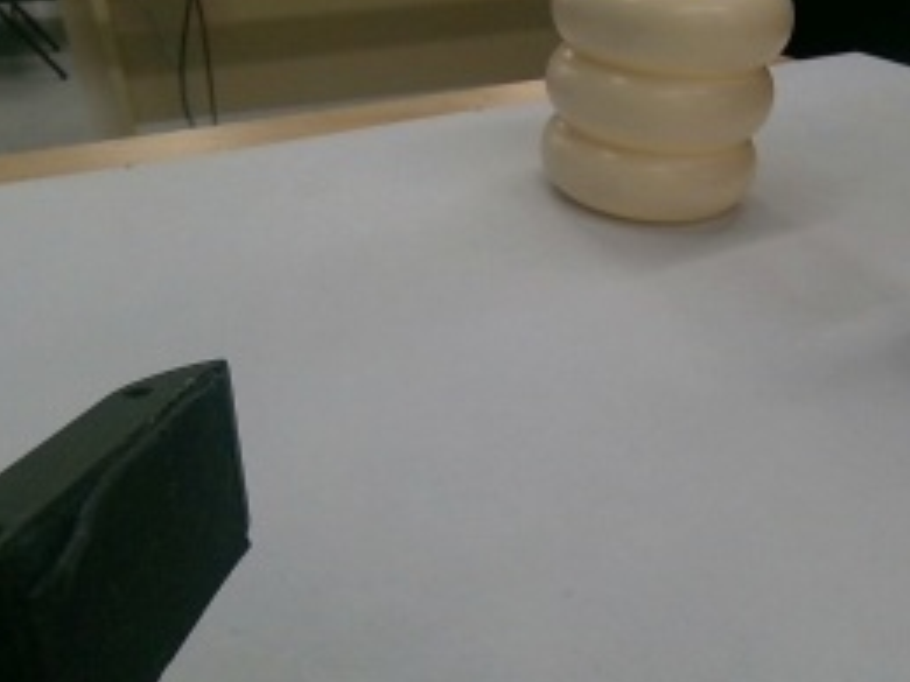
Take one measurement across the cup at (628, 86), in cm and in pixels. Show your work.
True size ≈ 9.7 cm
Edge pixels: (546, 82), (770, 94)
Apparent size = √((770 - 546)² + (94 - 82)²) = 224 px
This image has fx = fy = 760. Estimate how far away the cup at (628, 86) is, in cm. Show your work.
Distance = focal length · true size / apparent size = 760 · 9.7 / 224 = 32.9 cm
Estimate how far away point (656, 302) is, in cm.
29.0
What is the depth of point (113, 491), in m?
0.067
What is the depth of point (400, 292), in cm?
28.4
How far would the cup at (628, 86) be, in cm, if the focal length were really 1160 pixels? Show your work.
Distance = focal length · true size / apparent size = 1160 · 9.7 / 224 = 50.2 cm
